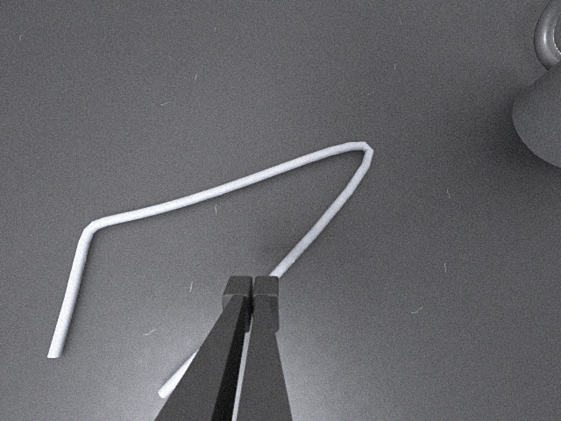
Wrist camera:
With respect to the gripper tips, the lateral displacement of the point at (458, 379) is 107 mm to the right.
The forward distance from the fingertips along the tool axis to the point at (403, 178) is 71 mm.
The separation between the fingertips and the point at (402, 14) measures 252 mm.
